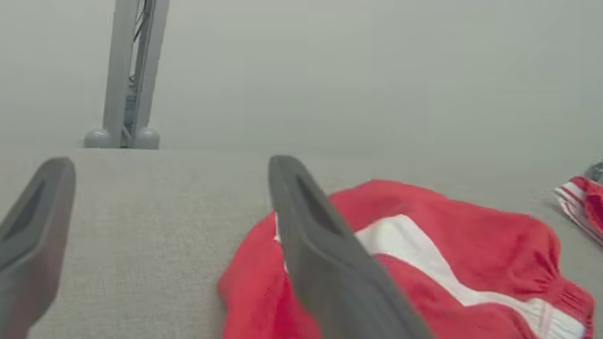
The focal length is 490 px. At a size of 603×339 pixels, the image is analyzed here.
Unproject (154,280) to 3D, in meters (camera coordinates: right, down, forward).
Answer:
(-0.088, 0.068, 0.291)

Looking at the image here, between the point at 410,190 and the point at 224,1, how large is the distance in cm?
47.0

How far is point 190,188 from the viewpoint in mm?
392

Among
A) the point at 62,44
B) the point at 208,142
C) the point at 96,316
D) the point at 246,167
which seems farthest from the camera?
the point at 208,142

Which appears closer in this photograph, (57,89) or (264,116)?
(57,89)

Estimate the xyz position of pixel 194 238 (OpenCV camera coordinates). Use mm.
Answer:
(-74, 48, 337)

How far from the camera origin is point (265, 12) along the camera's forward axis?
703 mm

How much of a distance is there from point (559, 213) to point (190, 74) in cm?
47.7

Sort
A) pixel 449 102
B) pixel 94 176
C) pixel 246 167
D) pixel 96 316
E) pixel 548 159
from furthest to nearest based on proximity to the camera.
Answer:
pixel 548 159
pixel 449 102
pixel 246 167
pixel 94 176
pixel 96 316

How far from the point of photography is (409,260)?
248 millimetres

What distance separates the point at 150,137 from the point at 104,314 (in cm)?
50.2

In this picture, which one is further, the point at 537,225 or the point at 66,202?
the point at 537,225

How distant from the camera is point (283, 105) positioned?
804mm

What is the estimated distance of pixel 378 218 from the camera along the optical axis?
289 millimetres

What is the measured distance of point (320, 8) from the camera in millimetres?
734

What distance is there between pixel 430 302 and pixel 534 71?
2.770 feet

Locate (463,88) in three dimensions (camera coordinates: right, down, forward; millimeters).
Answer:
(272, -142, 926)

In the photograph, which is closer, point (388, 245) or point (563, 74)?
point (388, 245)

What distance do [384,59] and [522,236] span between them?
0.590 metres

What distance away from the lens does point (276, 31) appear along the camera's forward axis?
0.726 m

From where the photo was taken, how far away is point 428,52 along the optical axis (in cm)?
85.3

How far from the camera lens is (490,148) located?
103.4 centimetres

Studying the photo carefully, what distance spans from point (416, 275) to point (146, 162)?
0.845 feet
